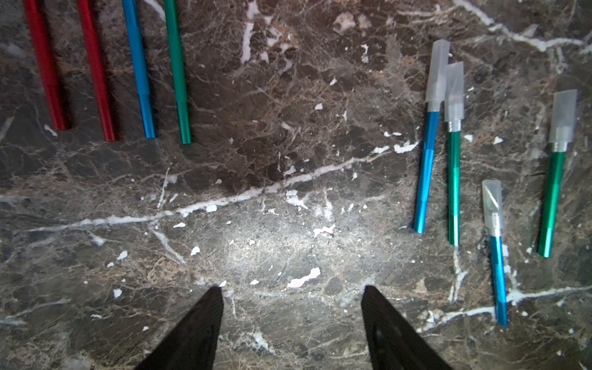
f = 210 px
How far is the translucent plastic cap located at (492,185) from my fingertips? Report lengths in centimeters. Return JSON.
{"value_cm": 20}
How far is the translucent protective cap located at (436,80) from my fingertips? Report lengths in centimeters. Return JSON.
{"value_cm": 17}
